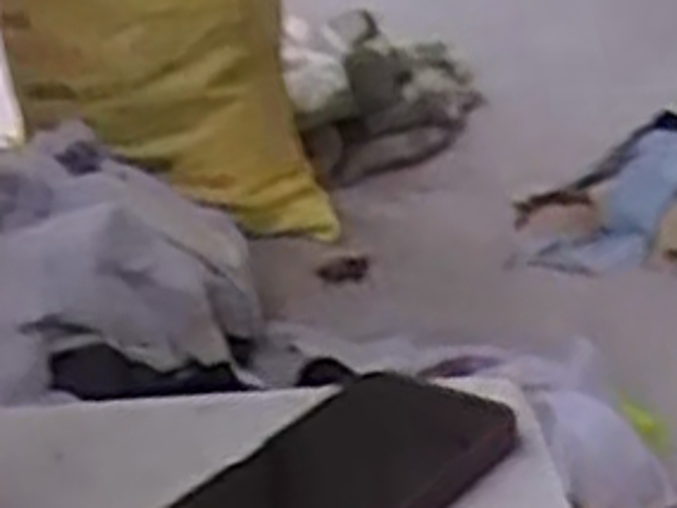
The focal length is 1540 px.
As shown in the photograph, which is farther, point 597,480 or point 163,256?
point 163,256

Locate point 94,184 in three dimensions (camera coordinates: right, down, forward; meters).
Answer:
(-0.246, -0.069, 1.572)

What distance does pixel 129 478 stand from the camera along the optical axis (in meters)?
0.638

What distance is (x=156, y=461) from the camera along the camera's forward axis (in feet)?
2.113

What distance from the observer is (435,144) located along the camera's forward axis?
2224 mm

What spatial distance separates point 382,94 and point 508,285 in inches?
24.42

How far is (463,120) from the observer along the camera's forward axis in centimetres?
233.4

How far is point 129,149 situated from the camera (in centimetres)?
185.7

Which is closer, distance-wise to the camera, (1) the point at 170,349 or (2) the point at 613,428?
(2) the point at 613,428

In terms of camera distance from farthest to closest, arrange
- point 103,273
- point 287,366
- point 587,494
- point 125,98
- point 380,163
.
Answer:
point 380,163
point 125,98
point 287,366
point 103,273
point 587,494

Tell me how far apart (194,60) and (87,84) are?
0.145 m

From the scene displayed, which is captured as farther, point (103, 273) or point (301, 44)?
point (301, 44)

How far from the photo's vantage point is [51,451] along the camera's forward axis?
0.641m

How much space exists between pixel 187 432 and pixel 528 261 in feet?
3.826

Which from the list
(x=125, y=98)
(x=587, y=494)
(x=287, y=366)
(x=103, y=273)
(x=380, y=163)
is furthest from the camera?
(x=380, y=163)

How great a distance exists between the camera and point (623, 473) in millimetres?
1297

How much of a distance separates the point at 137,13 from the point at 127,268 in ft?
1.632

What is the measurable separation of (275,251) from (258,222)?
0.243 ft

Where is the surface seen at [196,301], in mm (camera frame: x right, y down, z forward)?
(-143, 48, 1560)

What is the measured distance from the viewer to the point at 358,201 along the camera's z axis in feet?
6.748

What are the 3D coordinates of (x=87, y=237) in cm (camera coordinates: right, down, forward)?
(-23.1, -1.5, 143.0)

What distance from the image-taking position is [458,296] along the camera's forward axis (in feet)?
5.625

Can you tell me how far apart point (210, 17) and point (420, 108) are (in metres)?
0.459
